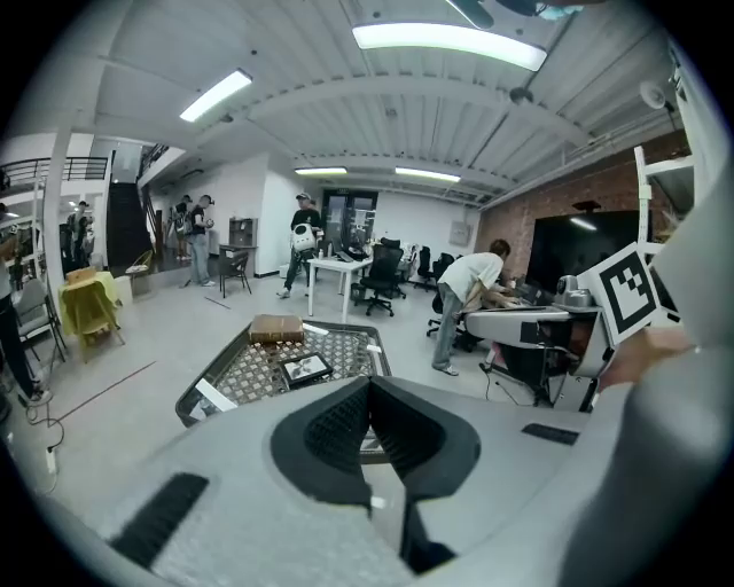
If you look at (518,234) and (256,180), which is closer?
(518,234)

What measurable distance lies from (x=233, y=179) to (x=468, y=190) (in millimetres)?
5595

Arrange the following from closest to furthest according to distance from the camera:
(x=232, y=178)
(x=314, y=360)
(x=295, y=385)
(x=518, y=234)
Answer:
(x=295, y=385) → (x=314, y=360) → (x=518, y=234) → (x=232, y=178)

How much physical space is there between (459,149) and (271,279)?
14.738ft

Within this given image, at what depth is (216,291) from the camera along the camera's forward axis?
245.9 centimetres

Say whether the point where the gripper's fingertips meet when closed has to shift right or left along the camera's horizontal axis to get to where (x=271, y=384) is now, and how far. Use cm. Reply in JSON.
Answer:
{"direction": "left", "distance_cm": 30.1}

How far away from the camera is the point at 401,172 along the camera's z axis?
293.4 centimetres

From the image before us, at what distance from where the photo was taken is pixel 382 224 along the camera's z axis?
16.507ft

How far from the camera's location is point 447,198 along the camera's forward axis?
13.848 feet

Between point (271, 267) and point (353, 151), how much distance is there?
3196mm

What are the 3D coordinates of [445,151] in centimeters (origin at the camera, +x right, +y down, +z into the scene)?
(138.9, -250.0, 244.3)

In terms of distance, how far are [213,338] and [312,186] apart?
486.8cm

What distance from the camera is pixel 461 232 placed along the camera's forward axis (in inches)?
178.96

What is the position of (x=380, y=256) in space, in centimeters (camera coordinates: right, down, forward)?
(21.4, -60.1, 286.3)

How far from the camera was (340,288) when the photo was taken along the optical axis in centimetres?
337.0

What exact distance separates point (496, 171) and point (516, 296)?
261.7cm

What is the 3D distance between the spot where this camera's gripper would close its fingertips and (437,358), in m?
1.78

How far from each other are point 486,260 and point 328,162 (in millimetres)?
3842

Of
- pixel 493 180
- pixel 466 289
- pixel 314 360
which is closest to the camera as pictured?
pixel 314 360

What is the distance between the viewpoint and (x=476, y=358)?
6.015 feet

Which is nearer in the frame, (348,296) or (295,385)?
(295,385)

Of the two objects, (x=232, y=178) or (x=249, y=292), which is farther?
(x=232, y=178)

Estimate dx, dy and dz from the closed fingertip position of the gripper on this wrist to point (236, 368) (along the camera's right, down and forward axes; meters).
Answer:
(-0.442, 0.202, 0.362)

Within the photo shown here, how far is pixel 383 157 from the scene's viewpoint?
310.2cm

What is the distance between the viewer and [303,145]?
2755 millimetres

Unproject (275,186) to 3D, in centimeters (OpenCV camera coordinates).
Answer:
(-206.9, -239.8, 331.4)

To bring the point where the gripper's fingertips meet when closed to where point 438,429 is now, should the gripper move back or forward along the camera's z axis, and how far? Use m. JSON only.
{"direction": "back", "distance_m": 0.053}
